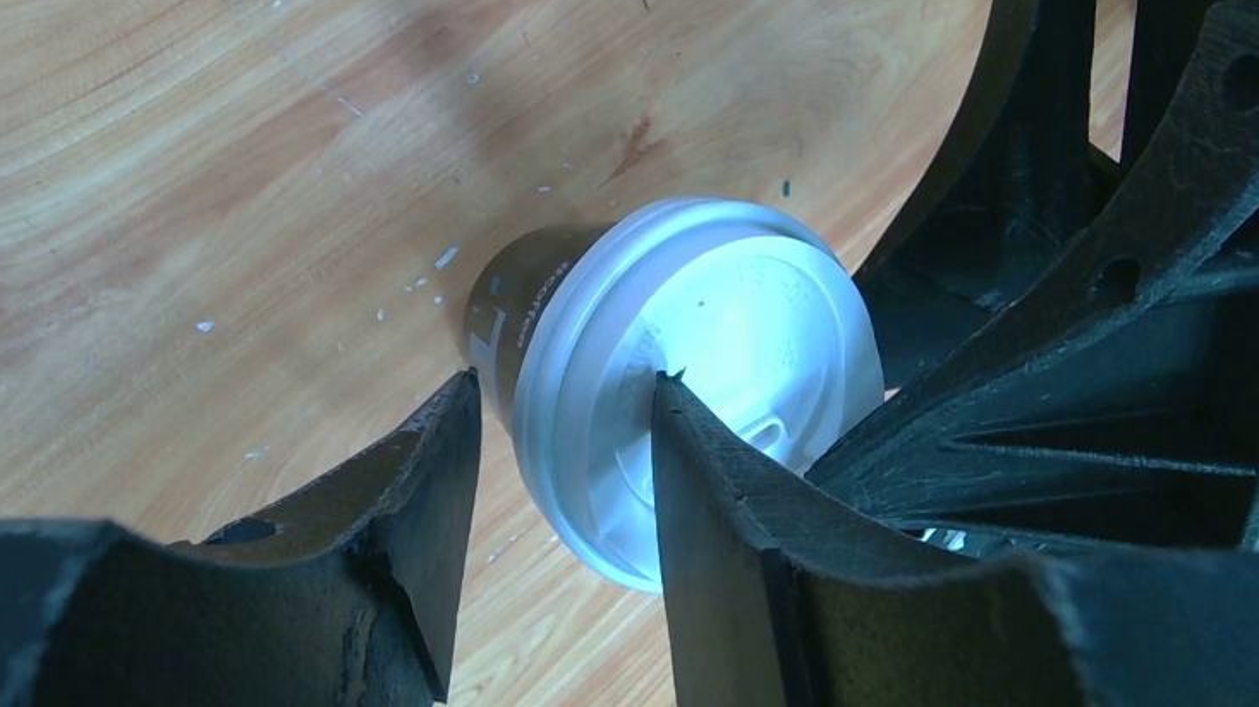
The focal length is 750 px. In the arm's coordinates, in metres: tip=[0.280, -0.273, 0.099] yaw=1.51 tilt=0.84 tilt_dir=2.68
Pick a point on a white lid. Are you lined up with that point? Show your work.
White lid: at (711, 294)
Where the gripper would land if lowered vertically: (564, 389)
Gap right in the image ≈ 0.026 m
Gap up in the image ≈ 0.020 m
Image right, in the arm's axes = (cos(yaw), sin(yaw)) = (cos(1.51), sin(1.51)) = (0.061, 0.998)
Image up, in the arm's axes = (-sin(yaw), cos(yaw)) = (-0.998, 0.061)
Move = gap right × image right + gap up × image up = 0.026 × (0.061, 0.998) + 0.020 × (-0.998, 0.061) = (-0.018, 0.027) m
Target = tip + move = (0.280, -0.273) + (-0.018, 0.027) = (0.262, -0.246) m
Length of the move = √((-0.018)² + 0.027²) = 0.032 m
Lined up (within 0.02 m)? 0.032 ≥ 0.02, so no
